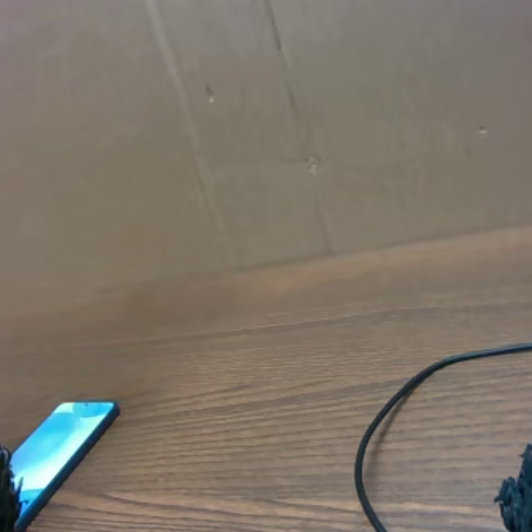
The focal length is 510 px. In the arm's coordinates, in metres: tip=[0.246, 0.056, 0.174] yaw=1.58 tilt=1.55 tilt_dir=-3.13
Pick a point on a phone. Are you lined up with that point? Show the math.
Phone: pixel (48, 457)
Spot straight below the gripper: below the image
Error right in the image ≈ -0.253 m
Error up in the image ≈ 0.250 m
Image right, in the arm's axes = (cos(yaw), sin(yaw)) = (cos(1.58), sin(1.58)) = (-0.009, 1.000)
Image up, in the arm's axes = (-sin(yaw), cos(yaw)) = (-1.000, -0.009)
Move = error right * image right + error up * image up = -0.253 * (-0.009, 1.000) + 0.250 * (-1.000, -0.009) = (-0.248, -0.255) m
Target = tip + move = (0.246, 0.056) + (-0.248, -0.255) = (-0.002, -0.199) m
Distance to move = sqrt((-0.248)^2 + (-0.255)^2) = 0.356 m
Lined up (within 0.02 m)? 0.356 >= 0.02, so no
